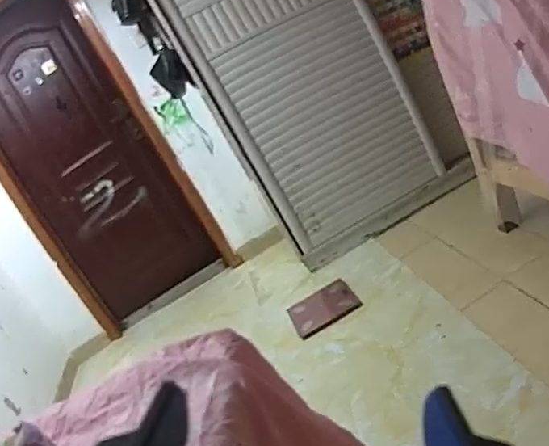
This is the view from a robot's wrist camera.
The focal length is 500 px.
In three-dimensional space, how far apart are the spot at pixel (x=23, y=288) and the spot at pixel (x=312, y=199)? In metres, please.
1.76 m.
Tell me the distance between the camera and the spot at pixel (x=23, y=288). In metres, please.
2.63 m.
The spot at pixel (x=296, y=76) closer than the spot at pixel (x=206, y=195)?
Yep.
In this picture, how far from the camera is the spot at pixel (x=464, y=164)? In metres, please.
2.24 m.
Distance of the spot at pixel (x=299, y=90) from the lens? In metres, please.
2.04 m.
